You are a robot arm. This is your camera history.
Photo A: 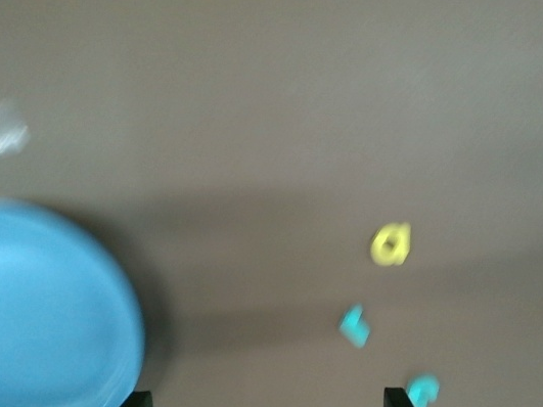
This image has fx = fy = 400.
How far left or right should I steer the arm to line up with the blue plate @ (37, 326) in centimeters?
left 19
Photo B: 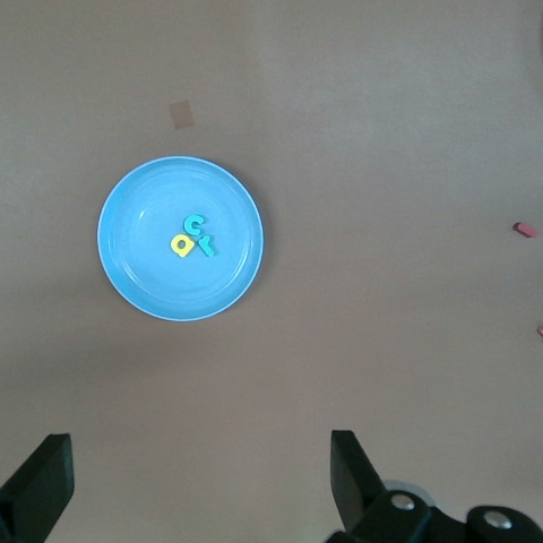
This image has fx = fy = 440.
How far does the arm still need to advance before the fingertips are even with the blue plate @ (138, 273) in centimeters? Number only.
39
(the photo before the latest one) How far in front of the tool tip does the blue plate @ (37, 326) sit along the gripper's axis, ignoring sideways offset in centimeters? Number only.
14
